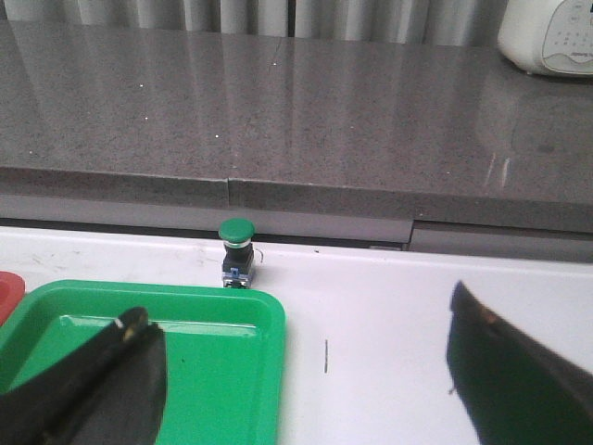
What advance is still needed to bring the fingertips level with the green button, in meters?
0.347

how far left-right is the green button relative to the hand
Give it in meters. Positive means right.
-0.067

